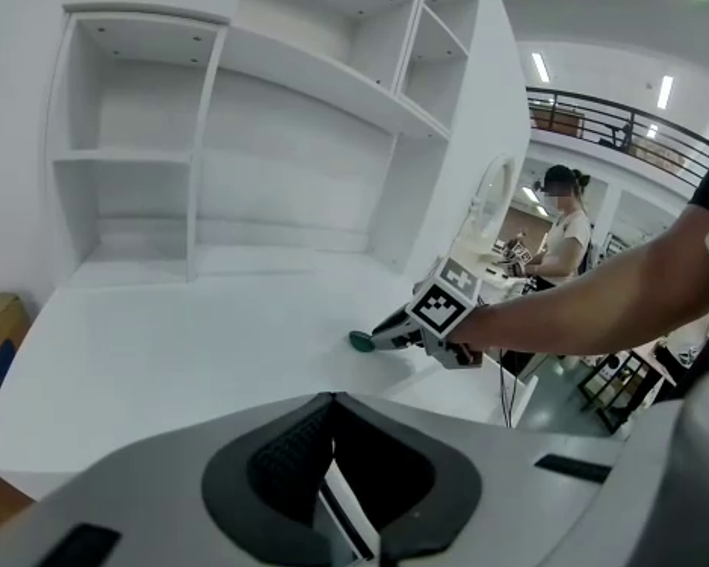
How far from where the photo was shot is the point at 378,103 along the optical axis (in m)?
0.539

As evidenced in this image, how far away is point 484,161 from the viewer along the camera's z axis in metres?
1.328

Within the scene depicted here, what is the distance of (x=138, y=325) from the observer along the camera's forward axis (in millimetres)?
267

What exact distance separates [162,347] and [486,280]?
151.2 cm

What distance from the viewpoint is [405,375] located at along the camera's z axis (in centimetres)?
37.8

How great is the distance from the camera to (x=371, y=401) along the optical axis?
98 millimetres

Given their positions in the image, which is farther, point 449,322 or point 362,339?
point 362,339

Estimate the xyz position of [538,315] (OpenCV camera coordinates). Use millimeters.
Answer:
(236, 40, 254)

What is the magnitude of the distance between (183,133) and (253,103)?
8.21 inches

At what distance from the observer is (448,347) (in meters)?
0.322

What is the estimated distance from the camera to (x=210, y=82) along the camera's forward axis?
0.898 feet

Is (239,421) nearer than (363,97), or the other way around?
(239,421)

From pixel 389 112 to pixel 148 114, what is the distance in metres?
0.655

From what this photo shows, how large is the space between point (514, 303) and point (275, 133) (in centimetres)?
71.1

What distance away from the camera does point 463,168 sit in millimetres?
1215

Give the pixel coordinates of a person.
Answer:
(567, 233)

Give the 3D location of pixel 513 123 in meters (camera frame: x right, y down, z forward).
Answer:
(1.222, -1.191, 1.358)

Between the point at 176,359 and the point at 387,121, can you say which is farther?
the point at 387,121
